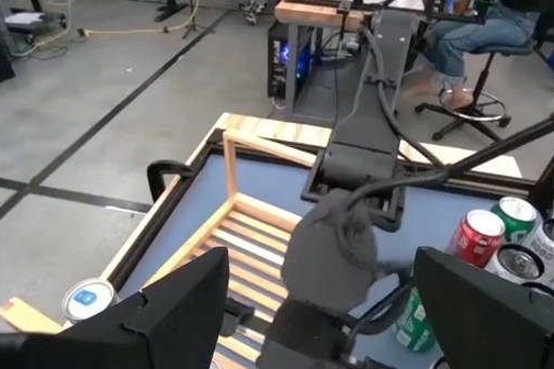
- If a cursor moved straight across the picture from left to right, would it pass the canned beverage at (90, 297) before the silver can at (517, 265)?
Options: yes | no
- yes
- From the camera's view, which way should the gripper move to reach the silver can at (517, 265): right or left?
Options: left | right
- right
- Turn this picture through a full turn: is the canned beverage at (90, 297) then on the left or right of it?
Options: right | left
- left
